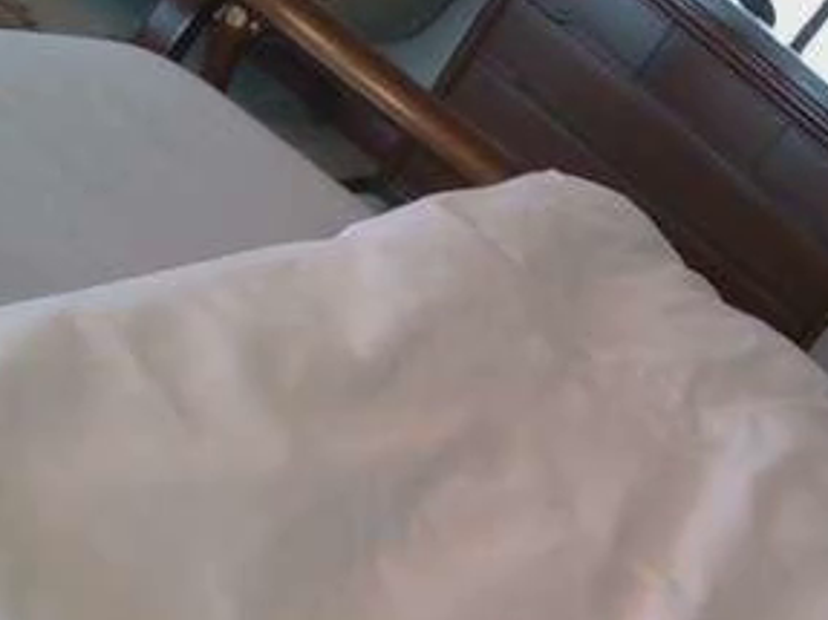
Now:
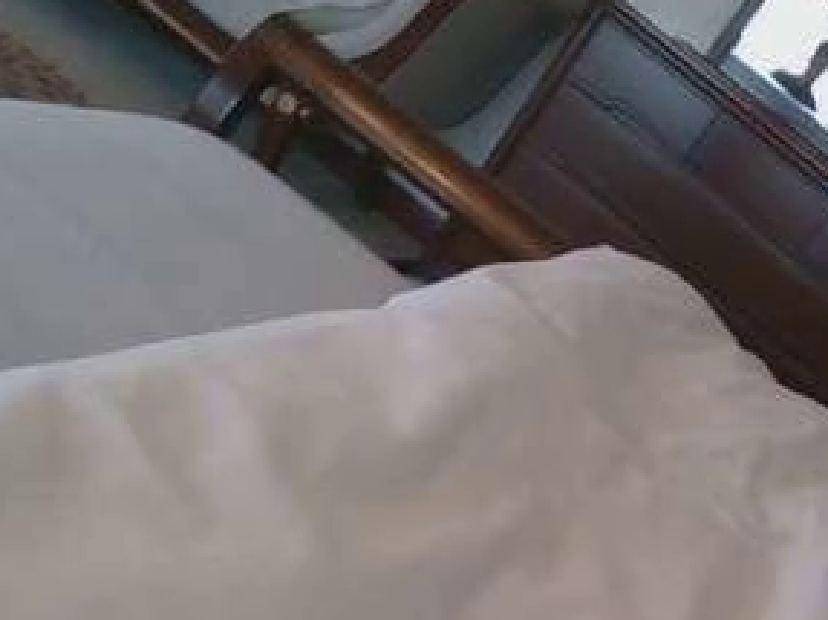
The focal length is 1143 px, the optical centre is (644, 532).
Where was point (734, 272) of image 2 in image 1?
[688, 188]
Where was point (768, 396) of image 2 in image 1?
[710, 315]
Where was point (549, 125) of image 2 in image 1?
[502, 39]
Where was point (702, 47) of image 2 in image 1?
out of view
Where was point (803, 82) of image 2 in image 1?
out of view
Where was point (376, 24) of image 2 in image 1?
out of view
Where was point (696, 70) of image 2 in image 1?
out of view
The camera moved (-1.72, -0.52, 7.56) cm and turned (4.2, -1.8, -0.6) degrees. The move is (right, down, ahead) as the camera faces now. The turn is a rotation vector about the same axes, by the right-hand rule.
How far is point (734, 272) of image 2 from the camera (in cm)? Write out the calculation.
In image 1: (688, 188)
Lens distortion: small
Without the rotation = (688, 188) rotated by (-4.2, 1.8, 0.6) degrees = (726, 278)
Shift in x = 726 - 734 = -8 px, too small to triangulate
Estimated depth ≈ 279.1 cm
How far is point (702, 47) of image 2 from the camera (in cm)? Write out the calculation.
In image 1: out of view, so can't triangulate
Estimated depth ≈ 308.0 cm
